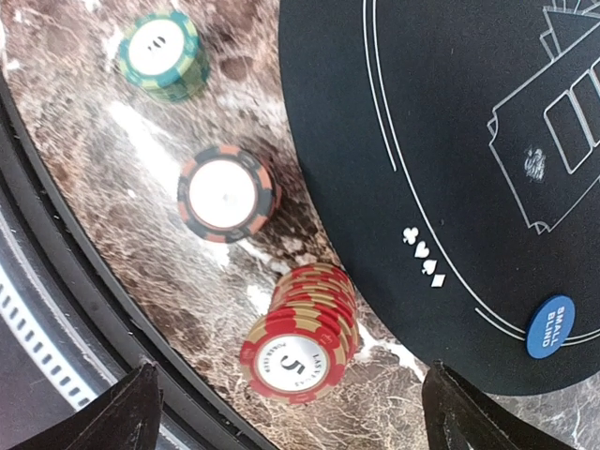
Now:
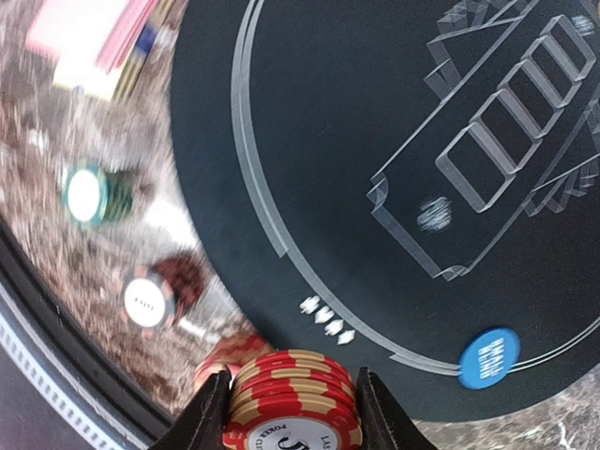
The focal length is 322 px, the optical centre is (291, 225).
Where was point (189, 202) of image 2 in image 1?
[291, 87]
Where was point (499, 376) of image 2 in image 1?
[553, 348]
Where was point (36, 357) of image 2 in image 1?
[13, 280]
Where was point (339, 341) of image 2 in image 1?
[433, 283]
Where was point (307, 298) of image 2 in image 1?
[407, 229]
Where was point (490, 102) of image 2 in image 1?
[583, 76]
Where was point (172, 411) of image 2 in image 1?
[195, 362]
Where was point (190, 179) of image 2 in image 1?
[297, 62]
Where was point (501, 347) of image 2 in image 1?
[561, 316]
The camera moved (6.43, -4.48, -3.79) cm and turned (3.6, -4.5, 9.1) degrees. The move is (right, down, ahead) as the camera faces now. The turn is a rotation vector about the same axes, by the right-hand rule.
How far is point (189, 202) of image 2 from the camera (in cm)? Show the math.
Same point in image 1: (291, 87)
Lens distortion: too large to triangulate
Depth ≈ 19.1 cm
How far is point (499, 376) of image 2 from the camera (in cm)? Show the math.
Same point in image 1: (553, 348)
Lens distortion: too large to triangulate
Depth ≈ 18.7 cm
